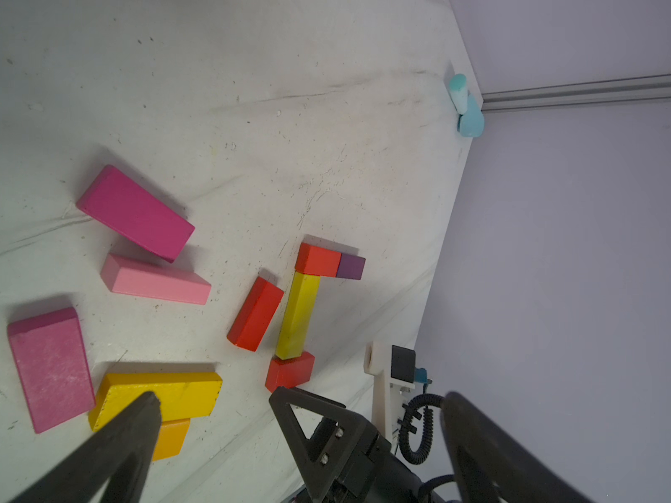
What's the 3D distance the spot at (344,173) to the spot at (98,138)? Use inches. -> Looks like 9.4 in.
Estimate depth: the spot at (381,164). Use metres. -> Roughly 0.393 m from the viewpoint.
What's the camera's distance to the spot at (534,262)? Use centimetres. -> The depth is 63.4 cm.
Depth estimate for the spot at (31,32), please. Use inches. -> Maybe 4.6 in.
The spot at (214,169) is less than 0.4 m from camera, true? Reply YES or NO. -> YES
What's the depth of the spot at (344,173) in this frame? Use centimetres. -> Around 33.4 cm.
